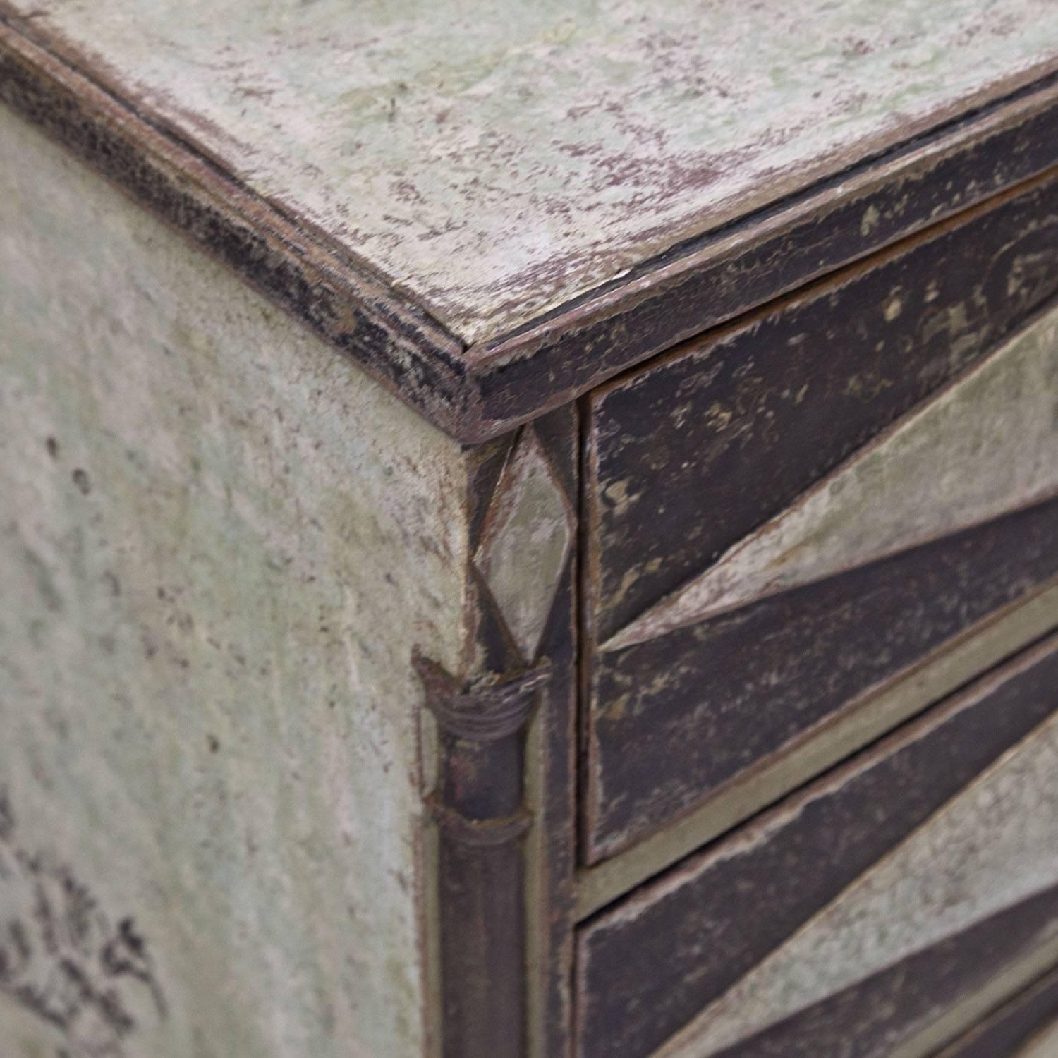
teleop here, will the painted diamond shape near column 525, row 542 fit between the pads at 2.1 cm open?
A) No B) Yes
A)
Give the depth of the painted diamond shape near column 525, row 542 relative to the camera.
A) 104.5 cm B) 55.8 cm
A)
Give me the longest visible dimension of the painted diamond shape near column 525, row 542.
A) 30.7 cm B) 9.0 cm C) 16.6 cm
B)
